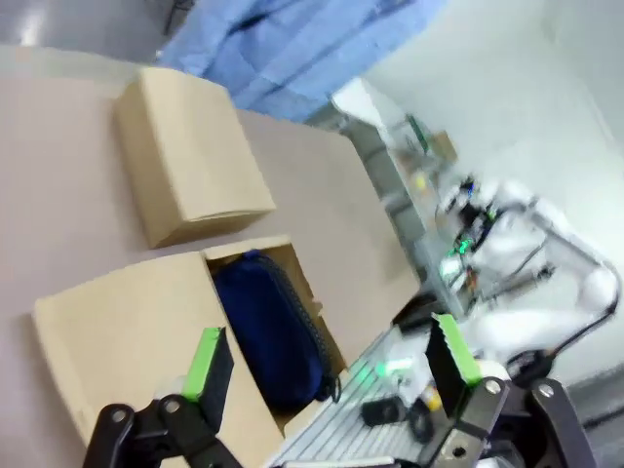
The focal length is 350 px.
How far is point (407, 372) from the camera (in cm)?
97.5
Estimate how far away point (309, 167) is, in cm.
87.8
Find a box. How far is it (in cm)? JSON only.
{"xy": [128, 332], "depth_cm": 29.3}
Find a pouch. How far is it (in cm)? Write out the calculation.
Pixel: (268, 327)
Edge pixels: (241, 257), (309, 403)
Size in the image = sqrt((309 - 241)^2 + (403 - 257)^2) = 161 px
Real size ≈ 21.1 cm
Depth = focal length * real size / size in the image = 350 * 21.1 / 161 = 45.9 cm
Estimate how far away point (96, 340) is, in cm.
26.9
